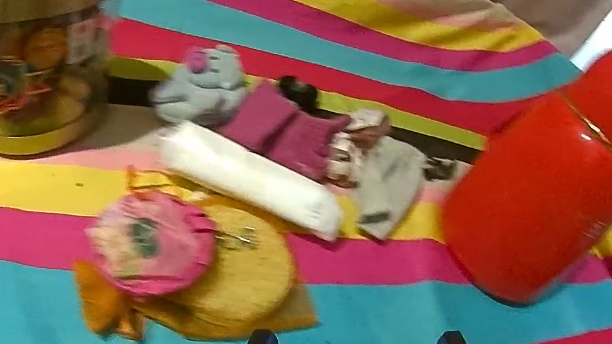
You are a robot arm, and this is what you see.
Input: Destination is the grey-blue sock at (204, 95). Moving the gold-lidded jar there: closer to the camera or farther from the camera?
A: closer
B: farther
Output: B
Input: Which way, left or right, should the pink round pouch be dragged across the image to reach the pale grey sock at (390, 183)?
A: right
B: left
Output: A
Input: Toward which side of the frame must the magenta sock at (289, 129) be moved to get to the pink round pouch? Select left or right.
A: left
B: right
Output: A
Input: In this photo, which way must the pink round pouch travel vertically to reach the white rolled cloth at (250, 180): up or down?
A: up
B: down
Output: A
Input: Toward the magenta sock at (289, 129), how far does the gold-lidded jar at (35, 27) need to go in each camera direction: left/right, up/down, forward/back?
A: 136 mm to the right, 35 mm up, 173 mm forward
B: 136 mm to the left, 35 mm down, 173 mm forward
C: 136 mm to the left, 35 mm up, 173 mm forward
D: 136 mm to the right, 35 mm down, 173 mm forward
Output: D
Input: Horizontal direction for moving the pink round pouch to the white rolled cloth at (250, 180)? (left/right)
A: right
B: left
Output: A
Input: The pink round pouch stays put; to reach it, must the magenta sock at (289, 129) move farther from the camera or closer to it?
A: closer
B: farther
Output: A
